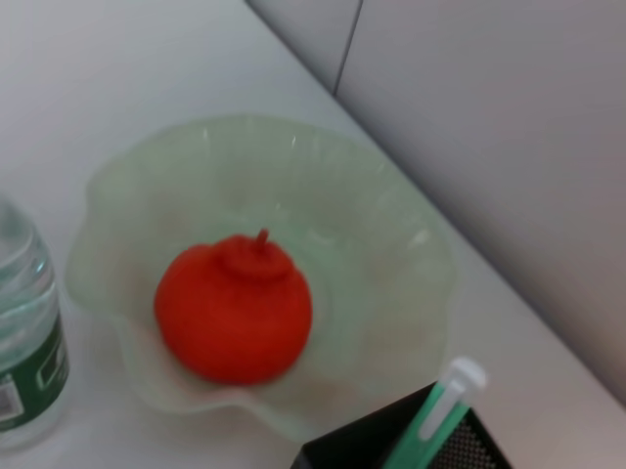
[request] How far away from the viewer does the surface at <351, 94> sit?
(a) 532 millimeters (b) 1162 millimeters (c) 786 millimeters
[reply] (a)
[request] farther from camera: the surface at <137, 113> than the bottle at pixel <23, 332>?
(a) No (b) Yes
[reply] (b)
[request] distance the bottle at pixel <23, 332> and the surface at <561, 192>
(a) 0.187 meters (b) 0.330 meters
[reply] (b)
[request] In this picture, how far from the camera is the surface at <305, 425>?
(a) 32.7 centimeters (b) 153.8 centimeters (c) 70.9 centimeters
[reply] (a)
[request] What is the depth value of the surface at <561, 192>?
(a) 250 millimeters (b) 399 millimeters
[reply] (b)
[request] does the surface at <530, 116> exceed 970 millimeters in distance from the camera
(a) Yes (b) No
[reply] (b)
